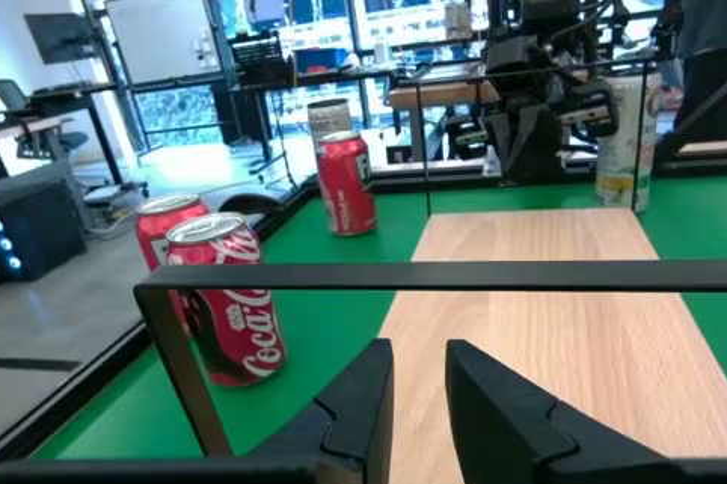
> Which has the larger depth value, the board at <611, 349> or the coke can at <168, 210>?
the coke can
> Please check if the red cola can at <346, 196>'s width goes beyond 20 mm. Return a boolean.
true
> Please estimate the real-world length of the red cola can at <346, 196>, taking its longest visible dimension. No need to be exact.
roughly 123 mm
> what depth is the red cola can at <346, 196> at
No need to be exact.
roughly 600 mm
